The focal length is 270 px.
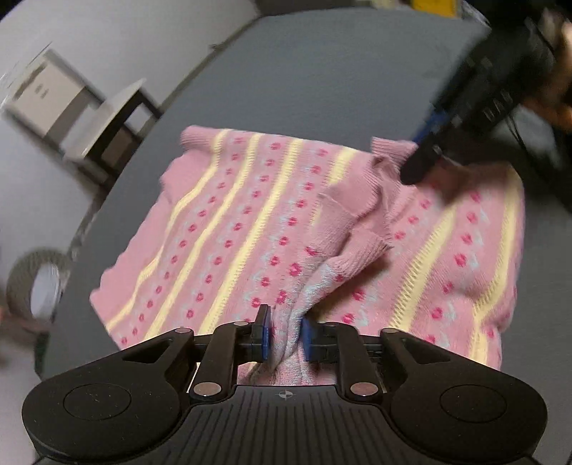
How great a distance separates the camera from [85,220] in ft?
4.07

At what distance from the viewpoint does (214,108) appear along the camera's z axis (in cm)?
43.2

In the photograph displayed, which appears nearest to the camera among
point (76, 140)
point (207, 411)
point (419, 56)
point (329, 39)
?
point (207, 411)

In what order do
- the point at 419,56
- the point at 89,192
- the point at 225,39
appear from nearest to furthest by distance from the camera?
the point at 419,56 < the point at 89,192 < the point at 225,39

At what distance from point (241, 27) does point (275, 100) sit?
7.546 feet

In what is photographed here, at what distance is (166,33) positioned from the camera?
1273 millimetres

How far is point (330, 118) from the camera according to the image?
0.33m

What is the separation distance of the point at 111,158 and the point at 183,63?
2.898ft

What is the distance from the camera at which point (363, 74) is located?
35.1cm

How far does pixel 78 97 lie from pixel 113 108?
0.37 m

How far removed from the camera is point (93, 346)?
0.30 metres

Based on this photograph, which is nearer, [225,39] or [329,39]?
[329,39]

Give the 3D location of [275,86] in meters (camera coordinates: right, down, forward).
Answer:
(-0.009, -0.269, 0.402)

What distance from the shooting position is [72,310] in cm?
35.4

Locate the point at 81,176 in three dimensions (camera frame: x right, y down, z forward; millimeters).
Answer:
(-1131, -380, 1170)

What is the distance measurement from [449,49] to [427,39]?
0.201ft

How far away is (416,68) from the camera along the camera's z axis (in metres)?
0.32

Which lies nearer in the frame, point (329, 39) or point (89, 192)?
point (329, 39)

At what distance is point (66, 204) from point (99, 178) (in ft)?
0.82

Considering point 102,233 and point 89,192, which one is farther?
point 89,192

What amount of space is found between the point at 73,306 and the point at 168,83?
1713mm

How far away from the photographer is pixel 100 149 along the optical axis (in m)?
0.87

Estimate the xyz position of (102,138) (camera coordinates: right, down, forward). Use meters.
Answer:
(-0.740, -0.435, 0.864)
